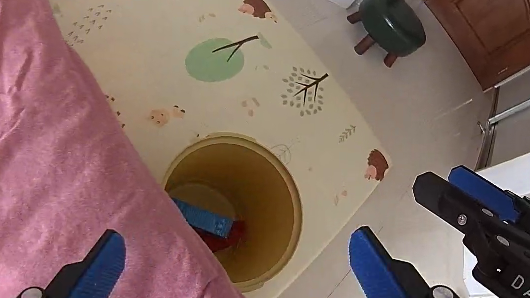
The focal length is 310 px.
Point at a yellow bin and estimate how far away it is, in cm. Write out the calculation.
Location: (275, 177)
Edge pixels: (198, 141), (286, 263)
Apparent size = sqrt((286 - 198)^2 + (263 - 141)^2) = 150 px
Real size: about 28.2 cm
Distance from the camera = focal length * real size / apparent size = 310 * 28.2 / 150 = 58.3 cm
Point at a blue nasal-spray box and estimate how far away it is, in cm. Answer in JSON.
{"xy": [202, 215], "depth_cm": 67.9}
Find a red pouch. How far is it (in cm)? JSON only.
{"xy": [223, 240], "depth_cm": 74.0}
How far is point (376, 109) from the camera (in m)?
1.193
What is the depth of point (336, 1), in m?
1.308
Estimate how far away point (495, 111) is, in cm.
148.5
